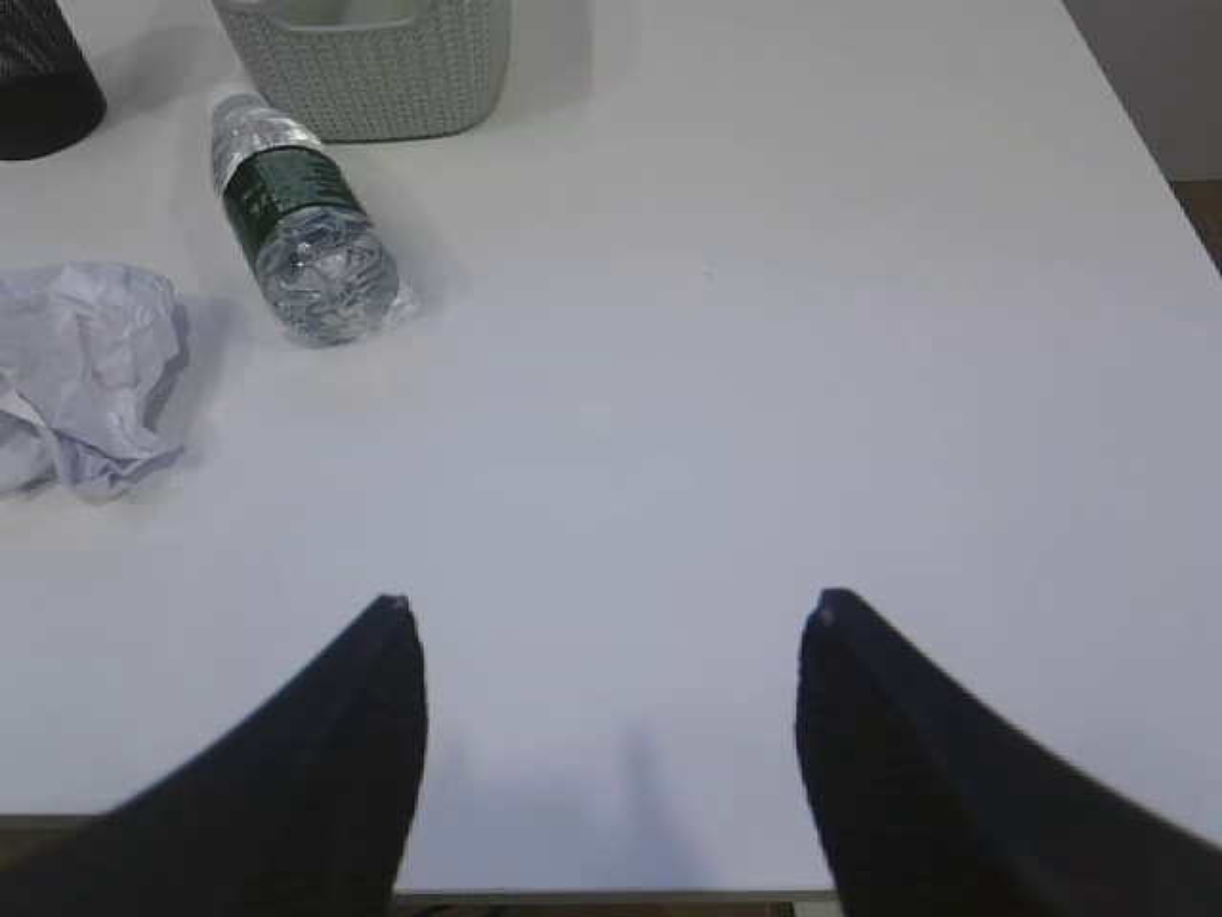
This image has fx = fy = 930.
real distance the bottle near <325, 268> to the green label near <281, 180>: 53mm
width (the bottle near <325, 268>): 55mm
